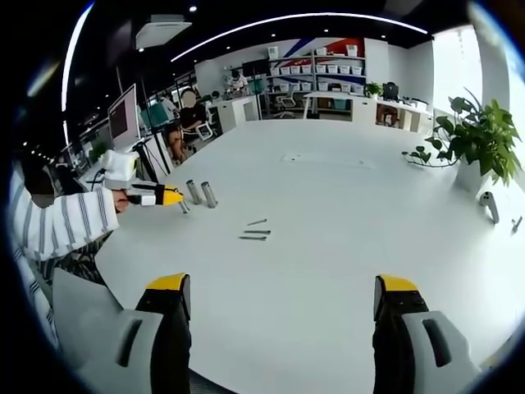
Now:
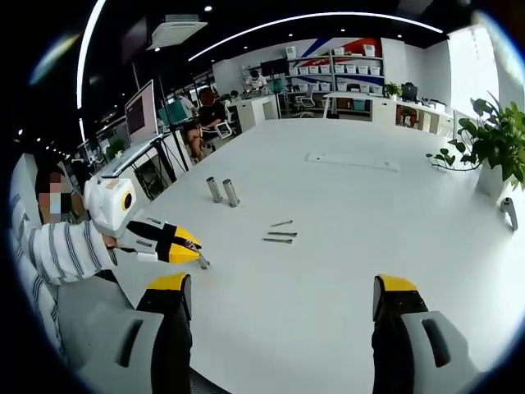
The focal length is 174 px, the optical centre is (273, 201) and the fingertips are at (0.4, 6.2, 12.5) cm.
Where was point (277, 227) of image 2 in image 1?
[253, 225]
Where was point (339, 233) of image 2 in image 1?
[312, 230]
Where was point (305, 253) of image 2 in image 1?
[279, 250]
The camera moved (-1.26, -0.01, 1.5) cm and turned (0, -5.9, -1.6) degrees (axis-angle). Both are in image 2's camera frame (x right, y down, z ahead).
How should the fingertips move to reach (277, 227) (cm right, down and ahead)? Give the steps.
Match in image 1: (253, 225)
Lens distortion: small
Without the rotation = (253, 225) rotated by (0, 5.9, 1.6) degrees = (270, 225)
Shift in x = 270 − 277 = -7 px, too small to triangulate
Depth ≈ 32.4 cm
Right of the camera ≈ 0.9 cm
Down from the camera ≈ 4.9 cm
Offset = (right, down, depth) − fingertips = (0.9, 4.9, 32.4) − (0.4, 6.2, 12.5) = (0.5, -1.3, 19.9) cm
Between the fingers? no
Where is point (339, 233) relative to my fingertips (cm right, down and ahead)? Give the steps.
Match in image 1: (312, 230)
Lens distortion: small
Without the rotation = (312, 230) rotated by (0, 5.9, 1.6) degrees = (330, 232)
Shift in x = 330 − 339 = -9 px, too small to triangulate
Depth ≈ 28.6 cm
Right of the camera ≈ 11.5 cm
Down from the camera ≈ 5.7 cm
Offset = (right, down, depth) − fingertips = (11.5, 5.7, 28.6) − (0.4, 6.2, 12.5) = (11.1, -0.5, 16.1) cm
Between the fingers? no
